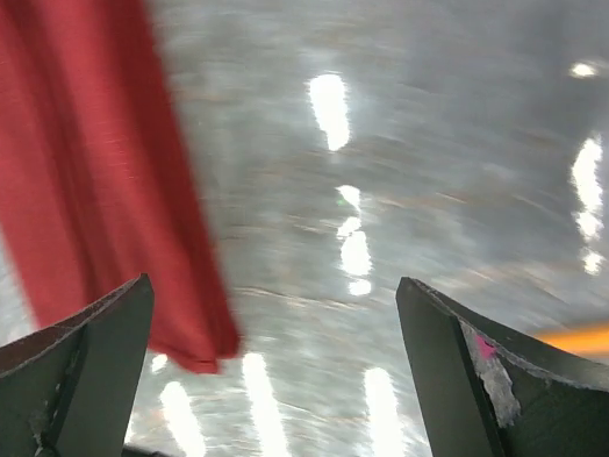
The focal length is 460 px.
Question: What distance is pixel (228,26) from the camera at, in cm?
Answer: It's about 18.5 centimetres away.

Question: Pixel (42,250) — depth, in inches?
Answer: Around 10.7 inches.

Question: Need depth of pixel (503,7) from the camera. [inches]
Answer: Estimated at 5.8 inches.

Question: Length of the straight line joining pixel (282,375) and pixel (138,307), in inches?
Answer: roughly 5.3 inches

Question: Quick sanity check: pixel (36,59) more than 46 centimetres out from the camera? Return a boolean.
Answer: false

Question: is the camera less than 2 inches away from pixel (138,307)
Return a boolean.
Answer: false

